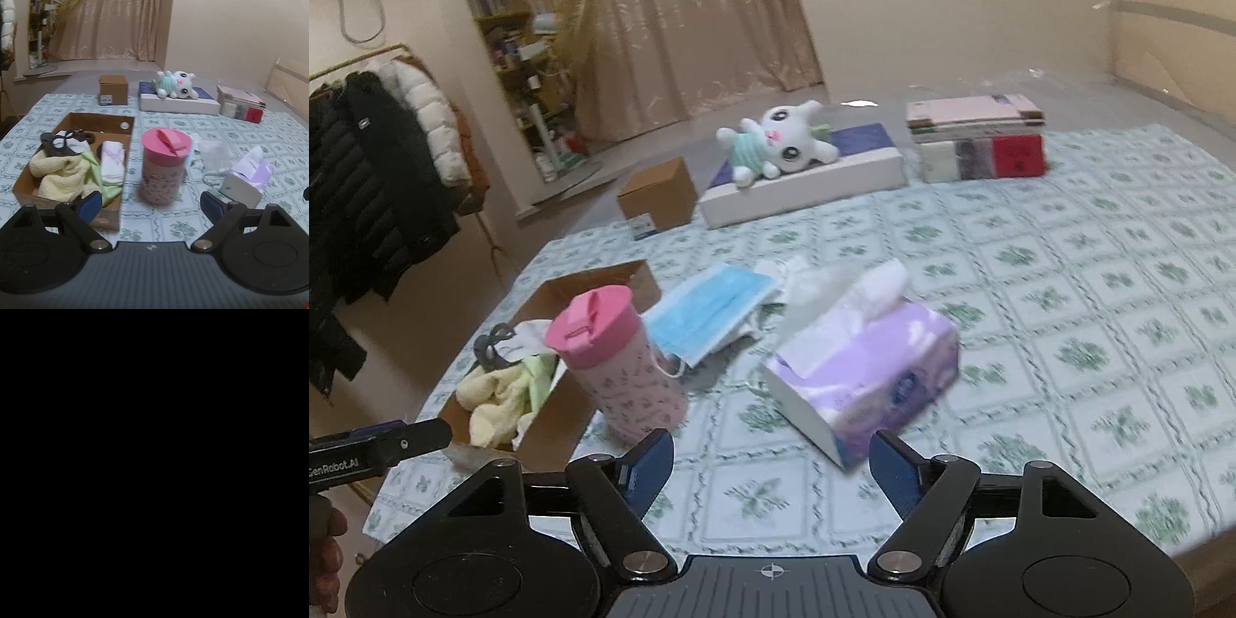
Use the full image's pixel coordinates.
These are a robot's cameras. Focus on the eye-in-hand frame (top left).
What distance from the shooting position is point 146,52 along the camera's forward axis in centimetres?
192.0

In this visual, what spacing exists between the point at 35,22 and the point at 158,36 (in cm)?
138.4

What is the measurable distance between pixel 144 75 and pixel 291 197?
1.177m

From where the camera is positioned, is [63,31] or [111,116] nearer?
[111,116]

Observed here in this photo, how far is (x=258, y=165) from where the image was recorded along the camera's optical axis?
382mm

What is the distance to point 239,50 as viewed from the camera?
137.5cm

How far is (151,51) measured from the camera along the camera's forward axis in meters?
1.900

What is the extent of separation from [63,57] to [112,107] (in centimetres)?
180.8

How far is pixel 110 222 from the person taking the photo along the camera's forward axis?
11.00 inches

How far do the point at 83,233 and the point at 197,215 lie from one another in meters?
0.316

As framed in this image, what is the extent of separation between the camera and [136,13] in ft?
5.320

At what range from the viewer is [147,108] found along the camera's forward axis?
2.331ft

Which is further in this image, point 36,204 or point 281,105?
point 281,105

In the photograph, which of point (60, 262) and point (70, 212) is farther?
point (70, 212)

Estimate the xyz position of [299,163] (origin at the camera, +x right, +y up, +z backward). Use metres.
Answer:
(0.582, -0.042, -0.534)

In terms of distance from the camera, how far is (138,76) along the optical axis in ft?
3.807

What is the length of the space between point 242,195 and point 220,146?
23.2 centimetres

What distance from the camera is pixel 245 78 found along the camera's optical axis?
5.136ft

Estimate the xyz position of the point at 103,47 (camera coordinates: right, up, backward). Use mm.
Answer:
(-628, 1312, -1838)

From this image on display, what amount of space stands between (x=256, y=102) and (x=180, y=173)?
2.194ft

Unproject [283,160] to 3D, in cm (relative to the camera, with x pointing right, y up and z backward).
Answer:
(48.4, -2.4, -53.9)

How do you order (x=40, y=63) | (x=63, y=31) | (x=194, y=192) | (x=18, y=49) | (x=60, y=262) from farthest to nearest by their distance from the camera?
(x=63, y=31) > (x=40, y=63) > (x=18, y=49) > (x=194, y=192) > (x=60, y=262)

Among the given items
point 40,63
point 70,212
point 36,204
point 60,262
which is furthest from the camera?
point 40,63
